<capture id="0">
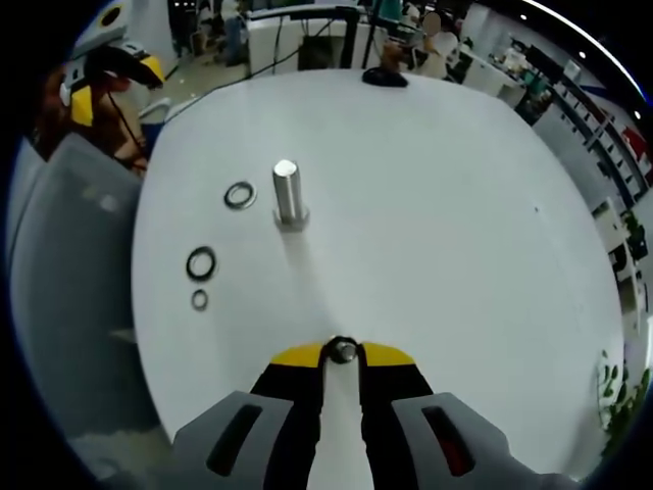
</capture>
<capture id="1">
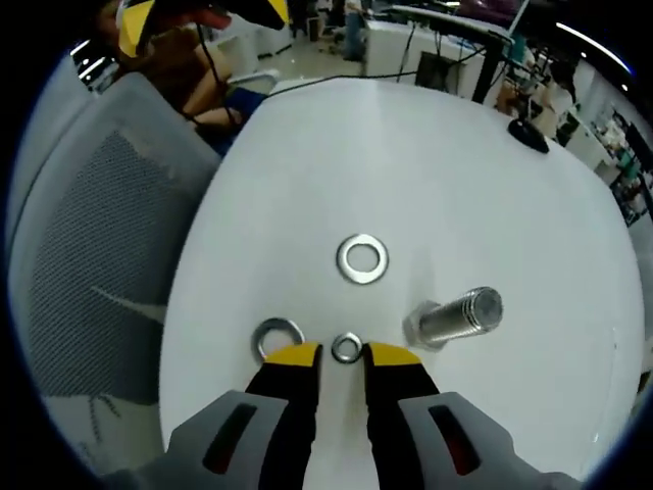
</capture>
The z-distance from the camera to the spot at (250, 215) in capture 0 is 7.8 in.
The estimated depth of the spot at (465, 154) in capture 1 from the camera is 8.0 in.
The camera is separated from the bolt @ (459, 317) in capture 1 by 2.9 in.
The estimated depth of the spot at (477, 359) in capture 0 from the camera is 6.1 in.
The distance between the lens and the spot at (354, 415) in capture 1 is 4.0 in.
